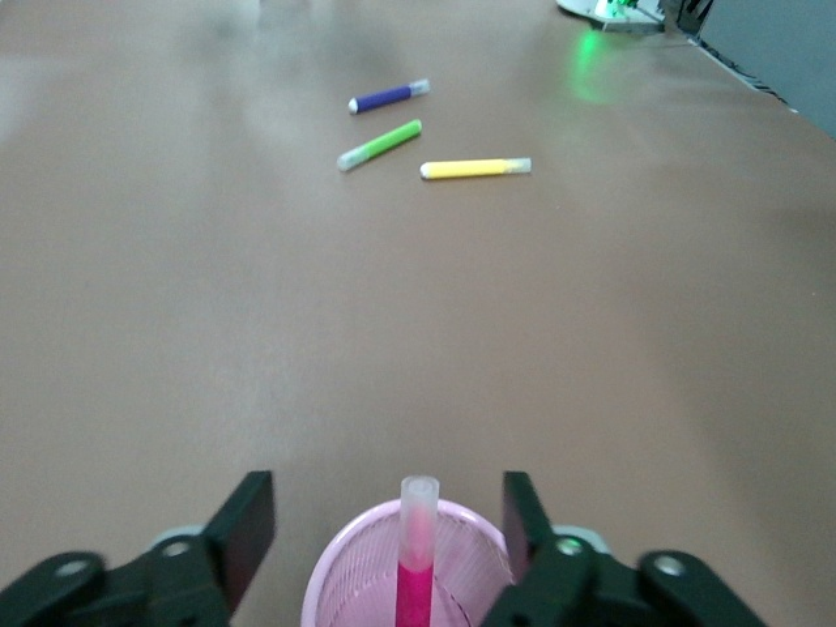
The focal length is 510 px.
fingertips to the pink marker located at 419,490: 4 cm
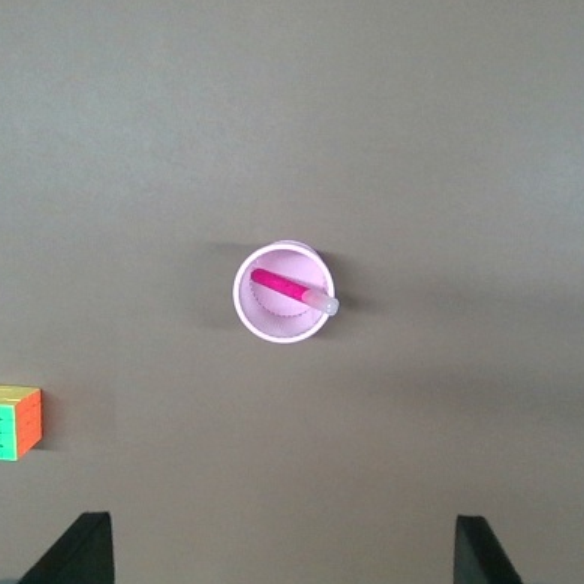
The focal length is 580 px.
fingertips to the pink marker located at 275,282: 42 cm
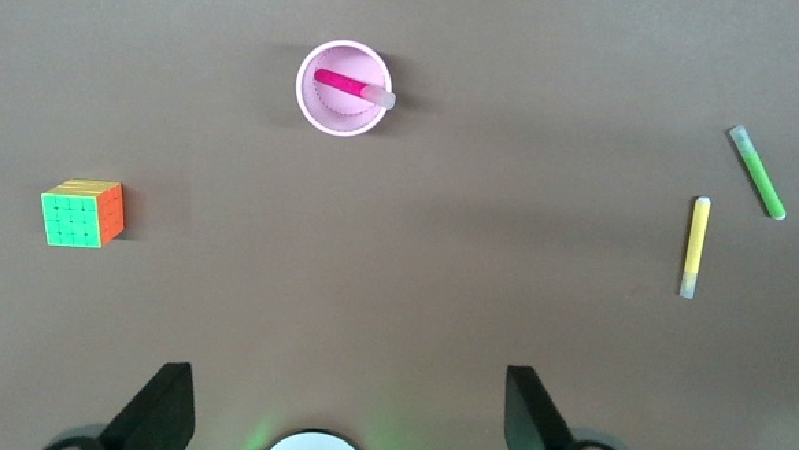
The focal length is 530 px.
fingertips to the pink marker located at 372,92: 37 cm
